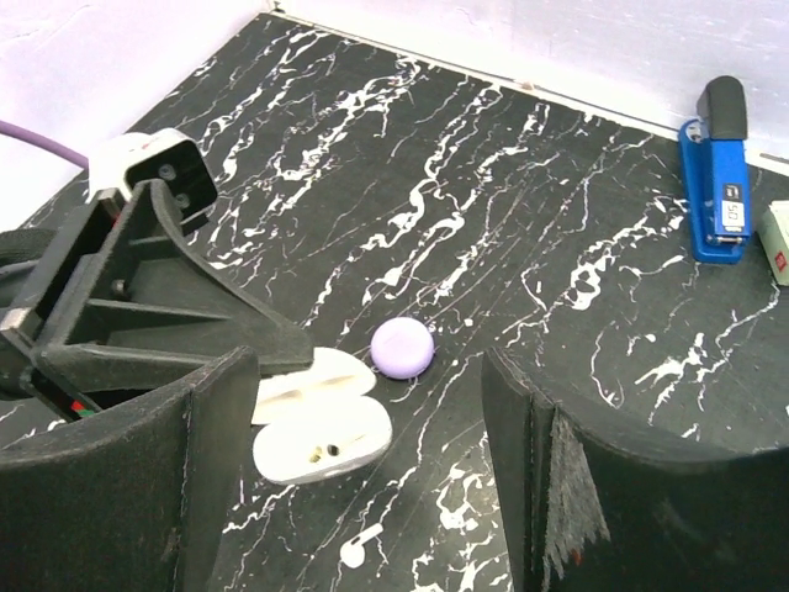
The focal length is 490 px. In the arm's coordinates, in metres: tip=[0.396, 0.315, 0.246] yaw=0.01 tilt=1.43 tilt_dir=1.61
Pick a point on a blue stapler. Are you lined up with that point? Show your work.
Blue stapler: at (718, 173)
Going straight down, the gripper lands at: (445, 488)
Gap right in the picture ≈ 0.229 m
Gap up in the picture ≈ 0.208 m
Picture right, in the arm's axes = (cos(yaw), sin(yaw)) = (cos(0.01), sin(0.01)) = (1.000, 0.010)
Picture up, in the arm's axes = (-sin(yaw), cos(yaw)) = (-0.010, 1.000)
Move = gap right × picture right + gap up × picture up = 0.229 × (1.000, 0.010) + 0.208 × (-0.010, 1.000) = (0.227, 0.210) m
New position = tip + move = (0.396, 0.315) + (0.227, 0.210) = (0.623, 0.525) m
Distance to move = √(0.227² + 0.210²) = 0.309 m
Lined up (within 0.02 m)? 0.309 ≥ 0.02, so no
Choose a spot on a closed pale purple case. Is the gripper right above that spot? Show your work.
Closed pale purple case: at (403, 347)
Going straight down, the gripper lands at: (445, 488)
Gap right in the picture ≈ -0.023 m
Gap up in the picture ≈ 0.100 m
Picture right, in the arm's axes = (cos(yaw), sin(yaw)) = (cos(0.01), sin(0.01)) = (1.000, 0.010)
Picture up, in the arm's axes = (-sin(yaw), cos(yaw)) = (-0.010, 1.000)
Move = gap right × picture right + gap up × picture up = -0.023 × (1.000, 0.010) + 0.100 × (-0.010, 1.000) = (-0.024, 0.100) m
New position = tip + move = (0.396, 0.315) + (-0.024, 0.100) = (0.372, 0.415) m
Distance to move = √((-0.024)² + 0.100²) = 0.103 m
Lined up (within 0.02 m)? 0.103 ≥ 0.02, so no
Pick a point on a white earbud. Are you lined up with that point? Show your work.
White earbud: at (360, 545)
Going straight down, the gripper lands at: (445, 488)
Gap right in the picture ≈ -0.060 m
Gap up in the picture ≈ -0.034 m
Picture right, in the arm's axes = (cos(yaw), sin(yaw)) = (cos(0.01), sin(0.01)) = (1.000, 0.010)
Picture up, in the arm's axes = (-sin(yaw), cos(yaw)) = (-0.010, 1.000)
Move = gap right × picture right + gap up × picture up = -0.060 × (1.000, 0.010) + (-0.034) × (-0.010, 1.000) = (-0.060, -0.035) m
New position = tip + move = (0.396, 0.315) + (-0.060, -0.035) = (0.336, 0.280) m
Distance to move = √((-0.060)² + (-0.035)²) = 0.069 m
Lined up (within 0.02 m)? 0.069 ≥ 0.02, so no
